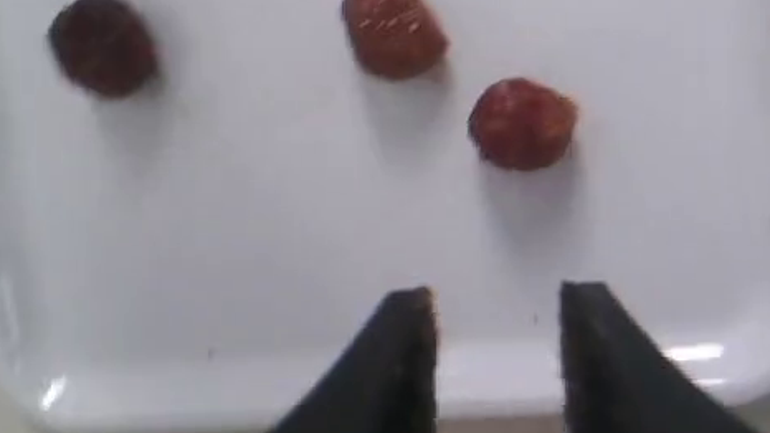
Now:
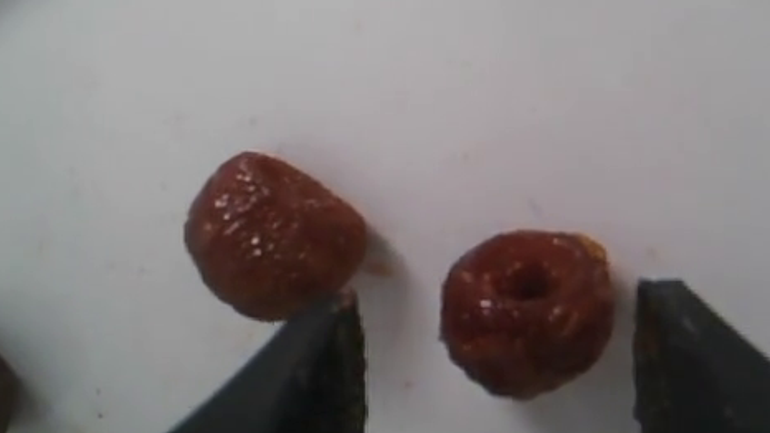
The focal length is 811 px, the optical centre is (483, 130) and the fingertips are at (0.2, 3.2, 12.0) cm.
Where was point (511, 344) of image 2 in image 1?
[511, 142]
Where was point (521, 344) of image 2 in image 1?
[517, 143]
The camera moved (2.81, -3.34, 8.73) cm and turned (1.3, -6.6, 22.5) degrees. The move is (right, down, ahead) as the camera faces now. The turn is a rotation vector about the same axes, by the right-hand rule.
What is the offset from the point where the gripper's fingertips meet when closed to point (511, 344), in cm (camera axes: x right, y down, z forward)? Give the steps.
Match in image 1: (511, 142)
Lens distortion: small
Without the rotation = (511, 142) rotated by (-1.3, 6.6, -22.5) degrees = (609, 130)
Parallax in y = 130 − 344 = -214 px
Pixels from centre = 130 − 130 = 0 px
Depth = (focal length × move down − pixels from centre × move ahead) ÷ parallax = (811 × (-3.34) − 0 × 8.73) ÷ (-214) = (-2708.74 − 0) ÷ (-214) = -2708.74 ÷ (-214) = 12.7 cm
Right of the camera = (x − centre x) × depth ÷ focal length = (511 − 483) × 12.7 ÷ 811 = 0.4 cm
Down from the camera = (y − centre y) × depth ÷ focal length = (344 − 130) × 12.7 ÷ 811 = 3.4 cm
From the fingertips = (right, down, depth) − fingertips = (0.4, 3.4, 12.7) − (0.2, 3.2, 12.0) = (0.2, 0.2, 0.7) cm
If I closed now, would that point be between the fingertips? maybe
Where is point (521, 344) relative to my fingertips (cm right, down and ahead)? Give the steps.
Match in image 1: (517, 143)
Lens distortion: small
Without the rotation = (517, 143) rotated by (-1.3, 6.6, -22.5) degrees = (615, 129)
Parallax in y = 129 − 344 = -215 px
Pixels from centre = 129 − 130 = -1 px
Depth = (focal length × move down − pixels from centre × move ahead) ÷ parallax = (811 × (-3.34) − (-1) × 8.73) ÷ (-215) = (-2708.74 − (-8.73)) ÷ (-215) = -2700.01 ÷ (-215) = 12.6 cm
Right of the camera = (x − centre x) × depth ÷ focal length = (521 − 483) × 12.6 ÷ 811 = 0.6 cm
Down from the camera = (y − centre y) × depth ÷ focal length = (344 − 130) × 12.6 ÷ 811 = 3.3 cm
From the fingertips = (right, down, depth) − fingertips = (0.6, 3.3, 12.6) − (0.2, 3.2, 12.0) = (0.4, 0.1, 0.6) cm
If I closed now, would that point be between the fingertips? maybe
